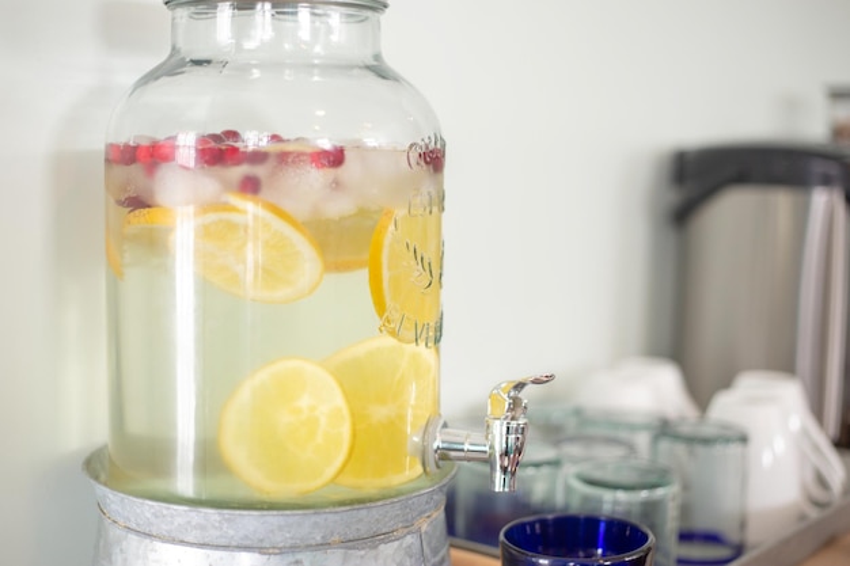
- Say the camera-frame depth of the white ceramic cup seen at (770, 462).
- roughly 1200 mm
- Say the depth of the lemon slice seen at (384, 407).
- roughly 867 mm
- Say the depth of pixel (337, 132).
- roughly 857 mm
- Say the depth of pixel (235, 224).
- roughly 833 mm
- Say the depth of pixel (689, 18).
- roughly 1496 mm
